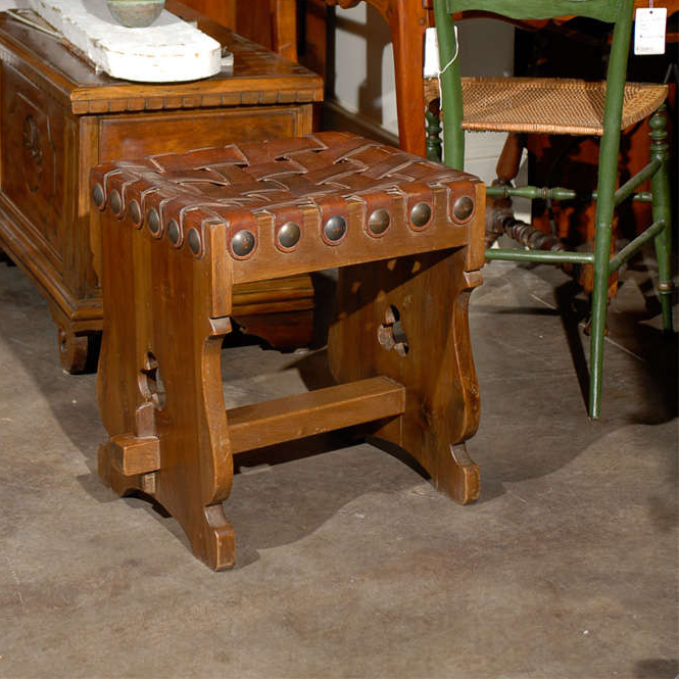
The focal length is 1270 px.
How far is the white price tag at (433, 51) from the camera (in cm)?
255.3
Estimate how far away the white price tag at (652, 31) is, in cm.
253.7
